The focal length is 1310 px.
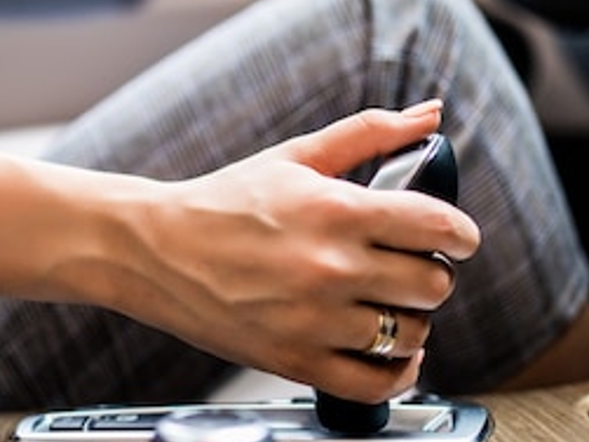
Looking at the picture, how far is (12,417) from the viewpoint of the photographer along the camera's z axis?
0.64m

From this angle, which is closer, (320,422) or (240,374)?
(320,422)

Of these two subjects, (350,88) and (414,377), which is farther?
(350,88)

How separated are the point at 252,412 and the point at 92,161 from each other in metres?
0.20

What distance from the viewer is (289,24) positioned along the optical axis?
0.69 meters

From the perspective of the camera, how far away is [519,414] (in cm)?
62

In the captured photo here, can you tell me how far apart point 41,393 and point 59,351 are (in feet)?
0.09

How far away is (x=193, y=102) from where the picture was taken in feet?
2.28

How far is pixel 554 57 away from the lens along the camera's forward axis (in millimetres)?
1325

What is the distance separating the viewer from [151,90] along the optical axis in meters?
0.71

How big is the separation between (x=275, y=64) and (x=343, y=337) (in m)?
0.22

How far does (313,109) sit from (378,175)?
0.14 m

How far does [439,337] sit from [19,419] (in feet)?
0.73

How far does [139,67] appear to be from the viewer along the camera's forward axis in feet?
4.41

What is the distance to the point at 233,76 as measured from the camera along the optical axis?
689mm

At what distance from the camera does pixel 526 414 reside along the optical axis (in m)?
0.62

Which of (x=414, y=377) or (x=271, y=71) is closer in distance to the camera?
(x=414, y=377)

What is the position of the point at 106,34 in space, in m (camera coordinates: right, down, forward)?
(-0.19, -0.19, 1.33)

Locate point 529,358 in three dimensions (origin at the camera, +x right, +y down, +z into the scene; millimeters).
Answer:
(120, 71, 697)

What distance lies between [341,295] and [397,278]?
0.07 feet

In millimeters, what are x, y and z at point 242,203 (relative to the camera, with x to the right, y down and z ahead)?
(-20, -7, 507)
